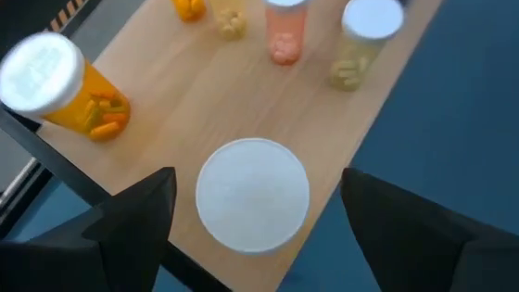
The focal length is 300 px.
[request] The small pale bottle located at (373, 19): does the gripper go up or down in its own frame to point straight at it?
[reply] It's up.
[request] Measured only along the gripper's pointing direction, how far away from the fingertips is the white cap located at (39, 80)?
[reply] 0.054 m or so.
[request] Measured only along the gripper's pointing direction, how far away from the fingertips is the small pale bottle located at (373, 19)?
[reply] 0.052 m or so.
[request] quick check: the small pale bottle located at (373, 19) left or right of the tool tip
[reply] Right!
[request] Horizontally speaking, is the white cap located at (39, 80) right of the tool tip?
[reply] No.
